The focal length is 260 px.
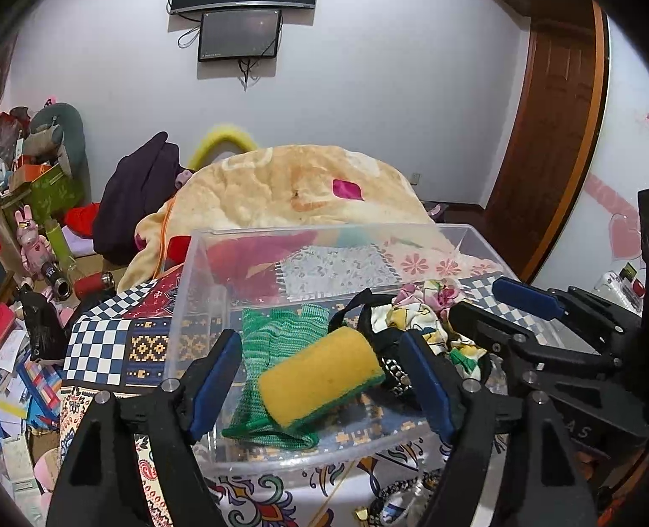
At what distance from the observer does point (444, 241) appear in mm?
238

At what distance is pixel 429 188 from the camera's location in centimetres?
185.4

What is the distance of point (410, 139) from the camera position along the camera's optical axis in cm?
153.3

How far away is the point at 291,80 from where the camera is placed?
1127mm

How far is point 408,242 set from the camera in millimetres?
228

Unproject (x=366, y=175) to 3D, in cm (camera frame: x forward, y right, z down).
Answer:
(73.4, 12.5, -26.1)

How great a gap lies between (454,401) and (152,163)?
85.4 centimetres

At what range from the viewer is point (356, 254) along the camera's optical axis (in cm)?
22.1

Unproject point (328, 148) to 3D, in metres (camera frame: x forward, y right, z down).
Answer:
(0.734, 0.014, -0.348)

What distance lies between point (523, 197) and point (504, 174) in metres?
0.30

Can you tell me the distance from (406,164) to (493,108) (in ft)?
3.19

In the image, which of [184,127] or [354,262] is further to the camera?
[184,127]

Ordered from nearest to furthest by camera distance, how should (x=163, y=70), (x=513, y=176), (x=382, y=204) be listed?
(x=382, y=204) < (x=163, y=70) < (x=513, y=176)

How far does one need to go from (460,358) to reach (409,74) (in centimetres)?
168.9

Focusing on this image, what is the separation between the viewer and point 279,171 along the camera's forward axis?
664 millimetres

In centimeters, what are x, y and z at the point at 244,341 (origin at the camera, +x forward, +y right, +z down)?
(16.7, -5.5, 5.3)

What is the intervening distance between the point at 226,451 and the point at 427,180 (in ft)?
6.64

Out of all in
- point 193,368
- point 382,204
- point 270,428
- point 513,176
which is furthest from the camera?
point 513,176

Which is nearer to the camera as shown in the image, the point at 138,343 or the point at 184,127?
the point at 138,343

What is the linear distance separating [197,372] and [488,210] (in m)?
2.56

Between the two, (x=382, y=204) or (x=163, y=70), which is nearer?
(x=382, y=204)

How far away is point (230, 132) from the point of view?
1.22m

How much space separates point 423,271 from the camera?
259 mm
